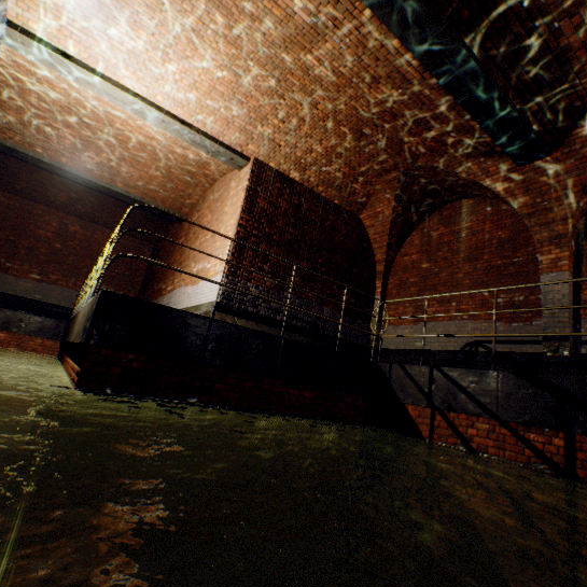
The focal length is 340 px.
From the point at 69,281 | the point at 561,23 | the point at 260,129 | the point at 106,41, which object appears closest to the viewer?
the point at 561,23

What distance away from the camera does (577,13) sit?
4.50 m

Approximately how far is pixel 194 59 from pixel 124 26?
1200 mm

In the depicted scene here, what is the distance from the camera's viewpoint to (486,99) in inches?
219

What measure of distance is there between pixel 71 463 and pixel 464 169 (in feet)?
28.5

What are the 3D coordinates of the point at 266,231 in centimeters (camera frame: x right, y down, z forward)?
(-65, -154, 847)

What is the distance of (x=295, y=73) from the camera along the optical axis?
636 cm

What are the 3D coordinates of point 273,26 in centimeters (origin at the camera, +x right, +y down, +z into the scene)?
(-32, -433, 556)

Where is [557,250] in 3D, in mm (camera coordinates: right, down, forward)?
(5205, -853, 6655)

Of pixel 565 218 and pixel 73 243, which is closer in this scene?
pixel 565 218

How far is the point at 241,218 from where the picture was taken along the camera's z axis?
8.11 metres

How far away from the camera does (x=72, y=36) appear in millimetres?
6232

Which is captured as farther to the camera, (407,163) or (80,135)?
(80,135)

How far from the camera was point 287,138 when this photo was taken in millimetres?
7948

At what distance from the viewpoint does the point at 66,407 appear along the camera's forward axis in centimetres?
426

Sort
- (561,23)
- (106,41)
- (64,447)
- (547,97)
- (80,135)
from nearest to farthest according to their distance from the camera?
(64,447) → (561,23) → (547,97) → (106,41) → (80,135)

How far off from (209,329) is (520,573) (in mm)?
5011

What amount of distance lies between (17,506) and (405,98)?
984cm

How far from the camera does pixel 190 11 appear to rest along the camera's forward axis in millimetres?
5625

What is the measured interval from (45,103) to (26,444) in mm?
10353

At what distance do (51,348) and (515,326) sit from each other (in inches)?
552

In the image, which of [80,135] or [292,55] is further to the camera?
[80,135]

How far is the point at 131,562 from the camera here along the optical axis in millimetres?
4213
